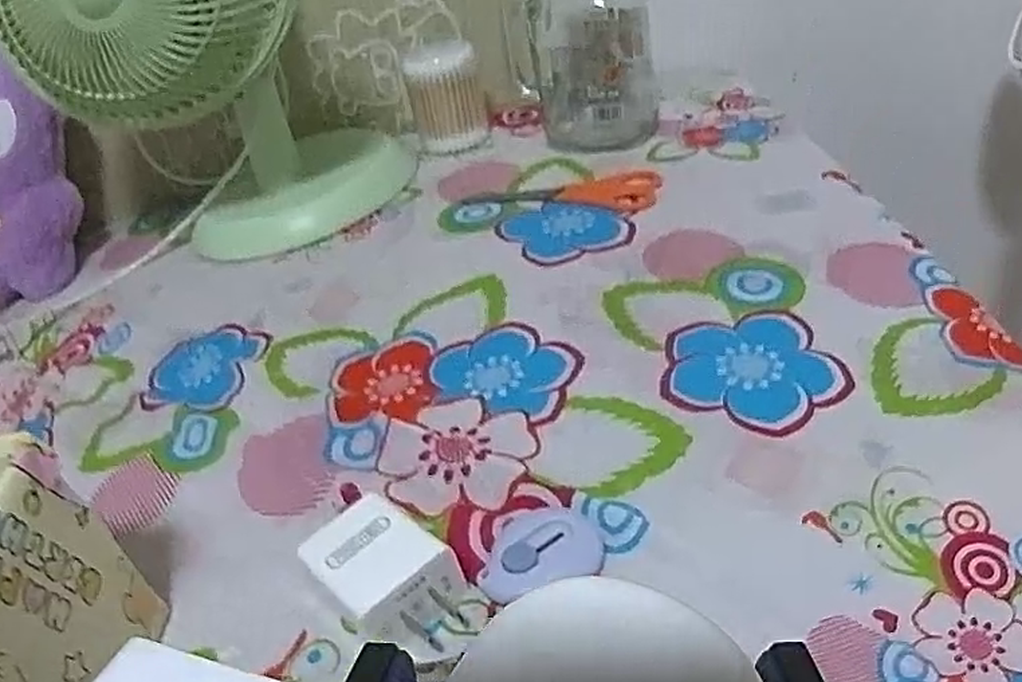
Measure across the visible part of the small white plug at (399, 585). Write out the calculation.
Actual span: about 4.1 cm
Endpoints: (349, 625), (449, 547)
Span in the image = sqrt((449 - 349)^2 + (625 - 547)^2) = 127 px
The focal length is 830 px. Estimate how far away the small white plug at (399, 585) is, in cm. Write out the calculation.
Depth = focal length * actual span / span in the image = 830 * 4.1 / 127 = 26.8 cm
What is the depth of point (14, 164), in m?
0.489
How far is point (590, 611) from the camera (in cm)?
10.6
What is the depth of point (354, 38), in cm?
58.1
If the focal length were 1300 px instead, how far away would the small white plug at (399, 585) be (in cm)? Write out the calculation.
Depth = focal length * actual span / span in the image = 1300 * 4.1 / 127 = 42.0 cm
